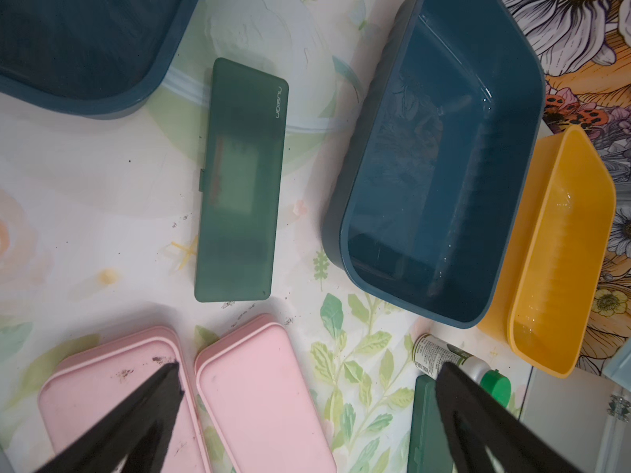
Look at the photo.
Input: Which is the more distant of the spot at pixel (x=292, y=419) and the spot at pixel (x=519, y=111)?
Output: The spot at pixel (x=519, y=111)
Input: Which is the more distant of the spot at pixel (x=416, y=426) and the spot at pixel (x=260, y=399)?
Output: The spot at pixel (x=416, y=426)
Input: Which is the more distant of the spot at pixel (x=157, y=164) and the spot at pixel (x=589, y=16)?
Output: The spot at pixel (x=589, y=16)
Input: please estimate depth for the spot at pixel (x=557, y=195)
Output: 52.6 centimetres
Input: For the log: distance between the spot at pixel (x=589, y=16) and the spot at pixel (x=292, y=419)?
Output: 58.6 centimetres
Input: What is the distance between the spot at pixel (x=416, y=426) and the spot at pixel (x=260, y=399), measured point to point?
Output: 25.6 centimetres
